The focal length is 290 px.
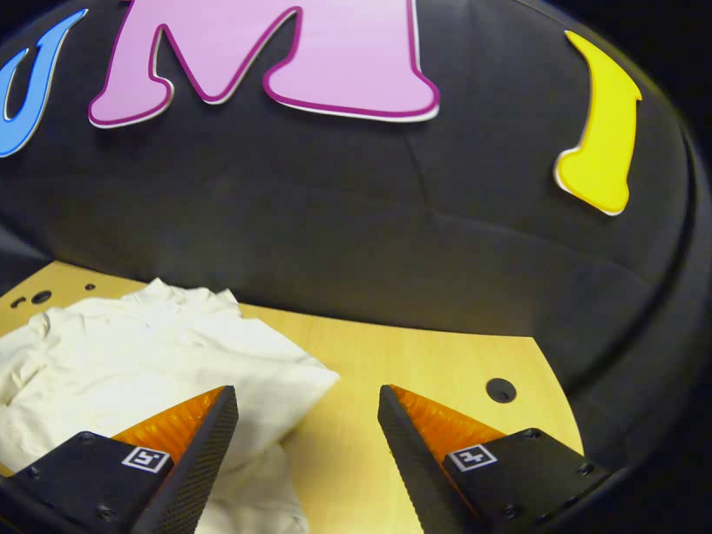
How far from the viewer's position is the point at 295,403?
0.857ft

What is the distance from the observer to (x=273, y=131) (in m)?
0.23

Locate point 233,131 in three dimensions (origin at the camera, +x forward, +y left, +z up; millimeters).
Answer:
(222, 110, 150)

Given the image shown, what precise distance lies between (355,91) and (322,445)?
1.290 feet

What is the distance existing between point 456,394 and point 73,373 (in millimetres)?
510

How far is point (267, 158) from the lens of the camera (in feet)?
0.81

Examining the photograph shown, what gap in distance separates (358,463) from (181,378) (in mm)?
229

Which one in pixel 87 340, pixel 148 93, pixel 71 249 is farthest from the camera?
pixel 71 249

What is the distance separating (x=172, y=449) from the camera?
0.06m

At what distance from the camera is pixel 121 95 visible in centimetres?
15.7

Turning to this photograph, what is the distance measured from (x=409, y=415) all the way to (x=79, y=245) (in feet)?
1.89

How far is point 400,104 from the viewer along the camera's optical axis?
0.682 ft

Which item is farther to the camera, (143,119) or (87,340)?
(87,340)

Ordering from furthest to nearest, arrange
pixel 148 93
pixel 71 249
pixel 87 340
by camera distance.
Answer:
pixel 71 249, pixel 87 340, pixel 148 93

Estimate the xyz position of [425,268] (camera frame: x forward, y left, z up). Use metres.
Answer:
(0.350, -0.090, -0.002)

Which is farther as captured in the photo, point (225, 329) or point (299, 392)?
point (225, 329)

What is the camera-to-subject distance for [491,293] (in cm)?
38.0

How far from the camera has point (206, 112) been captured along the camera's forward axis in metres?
0.20

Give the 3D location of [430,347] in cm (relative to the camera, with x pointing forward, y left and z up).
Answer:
(41.4, -12.2, -14.0)

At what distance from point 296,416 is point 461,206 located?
12.02 inches

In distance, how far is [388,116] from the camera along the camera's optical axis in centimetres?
21.5

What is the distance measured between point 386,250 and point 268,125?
0.666ft

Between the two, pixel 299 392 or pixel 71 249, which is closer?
pixel 299 392
